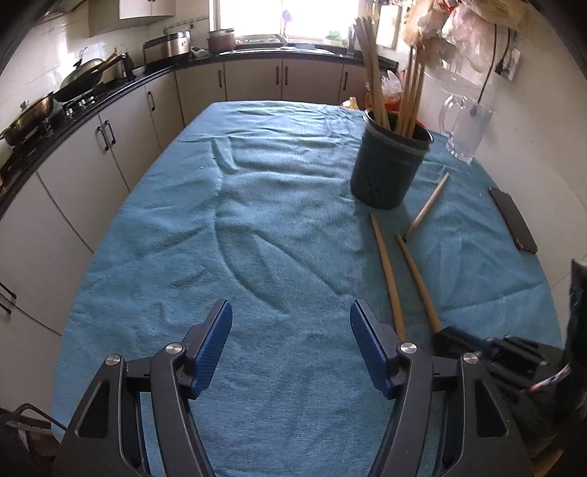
Pixel [189, 115] — depth (meters)? Answer: 1.309 m
Give the depth of pixel [136, 337] relative to the camera. I need it in meters. Answer: 0.148 m
Camera distance of pixel [429, 173] (meters)? Answer: 0.331 m
How far off is pixel [120, 176] from whoever took this picture (meters)? Answer: 0.824 m
Nearer to camera: pixel [312, 124], or pixel [140, 297]? Answer: pixel [140, 297]
depth of pixel [329, 310]
I need it in meters. Answer: 0.182 m
For the log: distance between pixel [140, 297] and pixel [329, 310] (meters)? Answer: 0.172 m
Please determine how far apart pixel [429, 173] and pixel [312, 124] are. I need it in meters. Answer: 0.240 m
